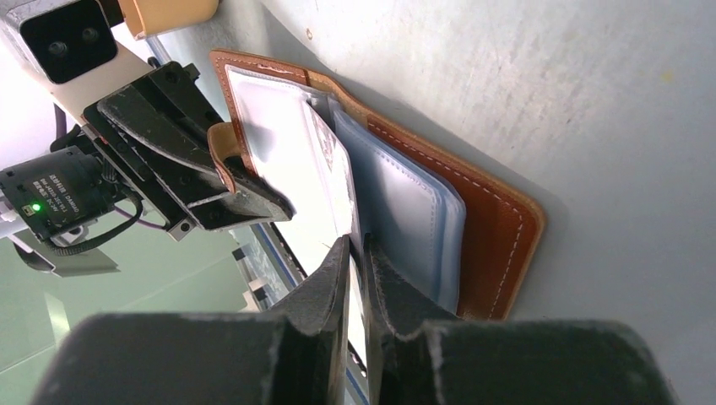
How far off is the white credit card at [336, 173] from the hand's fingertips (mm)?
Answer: Approx. 32 mm
